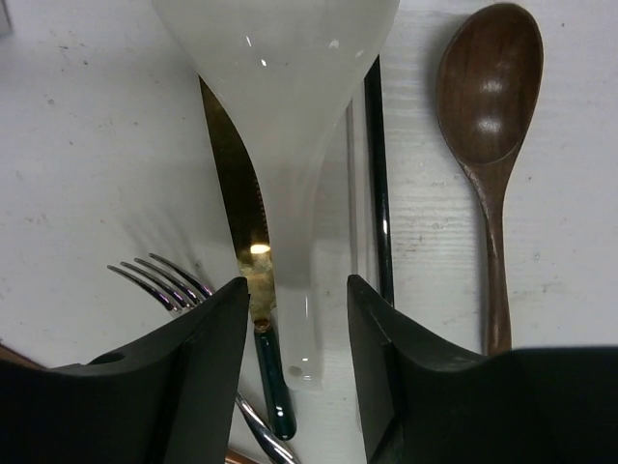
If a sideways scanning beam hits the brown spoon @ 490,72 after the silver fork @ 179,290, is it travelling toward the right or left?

right

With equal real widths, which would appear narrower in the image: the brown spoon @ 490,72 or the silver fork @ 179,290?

the silver fork

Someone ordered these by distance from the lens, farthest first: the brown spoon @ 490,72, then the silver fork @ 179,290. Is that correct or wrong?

wrong

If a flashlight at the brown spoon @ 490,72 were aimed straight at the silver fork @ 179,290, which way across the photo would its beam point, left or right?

left

